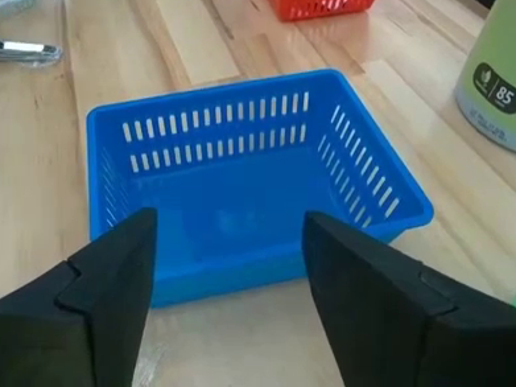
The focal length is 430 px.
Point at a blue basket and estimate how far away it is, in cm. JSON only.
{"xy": [240, 181], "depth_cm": 27.6}
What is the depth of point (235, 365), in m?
0.205
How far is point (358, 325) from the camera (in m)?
0.077
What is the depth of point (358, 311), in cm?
7.7
